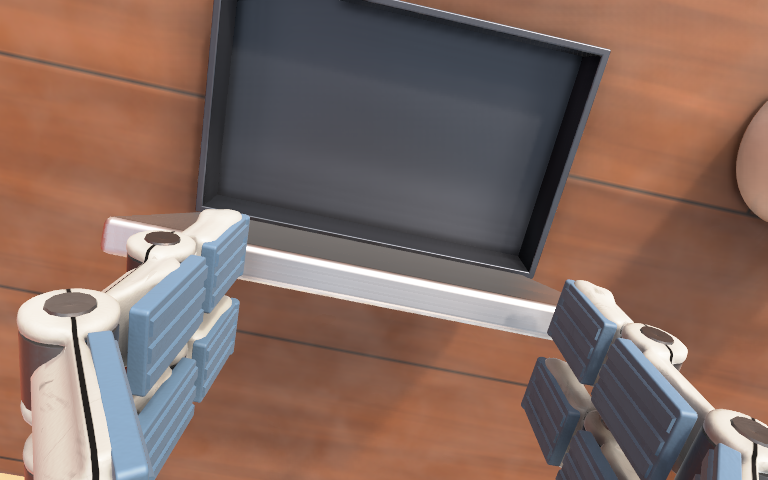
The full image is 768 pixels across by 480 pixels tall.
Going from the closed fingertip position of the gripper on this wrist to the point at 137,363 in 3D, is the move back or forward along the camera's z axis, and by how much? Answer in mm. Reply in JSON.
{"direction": "back", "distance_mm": 55}

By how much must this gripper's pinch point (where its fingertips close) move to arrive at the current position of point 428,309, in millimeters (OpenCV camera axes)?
(12, -3, 26)

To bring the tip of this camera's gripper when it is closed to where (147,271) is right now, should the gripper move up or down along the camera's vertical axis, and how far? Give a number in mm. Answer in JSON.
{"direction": "up", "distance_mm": 21}

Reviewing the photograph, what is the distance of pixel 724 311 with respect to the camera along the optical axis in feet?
1.094

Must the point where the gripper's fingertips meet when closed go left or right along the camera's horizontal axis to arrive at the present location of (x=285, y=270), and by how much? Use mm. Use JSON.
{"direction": "left", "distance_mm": 37}

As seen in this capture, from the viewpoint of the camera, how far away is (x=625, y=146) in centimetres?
29.7

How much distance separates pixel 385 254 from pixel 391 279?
0.209 feet

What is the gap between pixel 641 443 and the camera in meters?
0.104

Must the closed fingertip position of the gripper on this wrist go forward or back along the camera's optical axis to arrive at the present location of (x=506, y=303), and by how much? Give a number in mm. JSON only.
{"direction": "forward", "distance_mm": 27}

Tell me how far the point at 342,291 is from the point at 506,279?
97 mm

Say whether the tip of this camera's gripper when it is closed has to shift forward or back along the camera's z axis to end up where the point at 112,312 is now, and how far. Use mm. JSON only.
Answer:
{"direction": "back", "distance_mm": 62}

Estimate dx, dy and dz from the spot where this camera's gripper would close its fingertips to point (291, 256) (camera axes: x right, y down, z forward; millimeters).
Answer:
(-35, -22, 23)

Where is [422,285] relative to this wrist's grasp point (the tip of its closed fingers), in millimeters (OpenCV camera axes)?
(10, -12, 25)

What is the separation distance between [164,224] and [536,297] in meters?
0.137

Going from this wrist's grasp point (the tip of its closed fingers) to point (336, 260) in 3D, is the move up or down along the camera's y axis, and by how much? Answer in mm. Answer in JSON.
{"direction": "up", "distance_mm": 20}

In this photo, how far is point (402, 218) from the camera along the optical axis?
31.0 centimetres

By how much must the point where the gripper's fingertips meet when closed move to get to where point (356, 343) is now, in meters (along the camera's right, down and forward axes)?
(-0.022, 0.044, 0.197)

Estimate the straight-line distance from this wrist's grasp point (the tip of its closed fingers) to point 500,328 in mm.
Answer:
47

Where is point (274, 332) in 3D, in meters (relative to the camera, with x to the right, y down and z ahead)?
(-0.075, 0.064, 0.342)

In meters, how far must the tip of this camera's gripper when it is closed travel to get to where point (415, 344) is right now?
0.203
